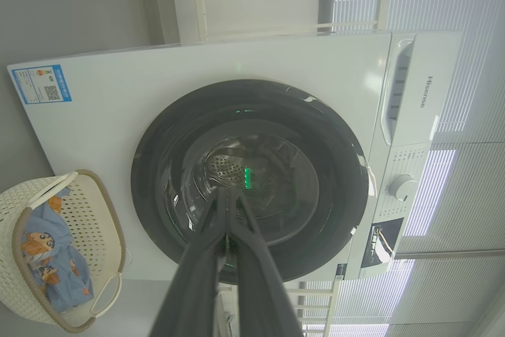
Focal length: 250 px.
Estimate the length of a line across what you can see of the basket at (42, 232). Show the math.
Physical size ≈ 31.2 cm
Edge pixels: (12, 187), (98, 316)
Apparent size = √((98 - 12)² + (316 - 187)²) = 155 px
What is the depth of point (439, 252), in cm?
208.1
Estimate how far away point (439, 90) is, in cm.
44.0
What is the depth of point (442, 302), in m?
2.39
